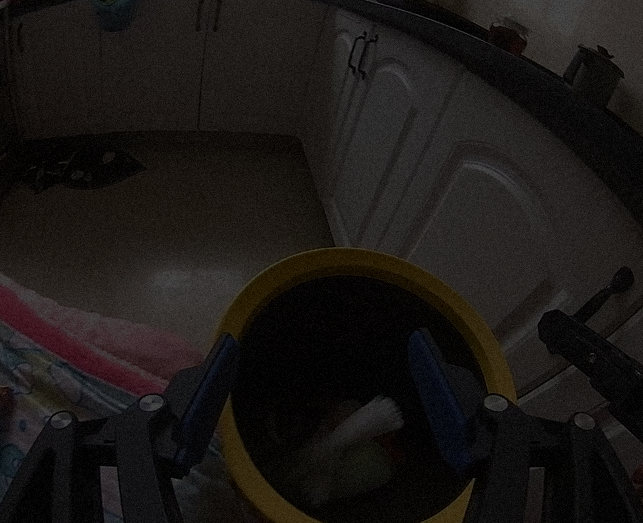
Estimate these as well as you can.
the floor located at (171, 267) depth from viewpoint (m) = 0.89
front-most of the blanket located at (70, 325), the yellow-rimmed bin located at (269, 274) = blanket
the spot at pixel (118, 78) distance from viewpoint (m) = 0.93
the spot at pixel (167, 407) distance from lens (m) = 0.07
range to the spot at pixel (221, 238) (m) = 1.01
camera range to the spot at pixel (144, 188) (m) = 1.06
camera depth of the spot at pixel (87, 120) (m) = 1.01
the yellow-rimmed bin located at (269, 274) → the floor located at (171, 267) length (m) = 0.73
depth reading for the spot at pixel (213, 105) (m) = 1.15
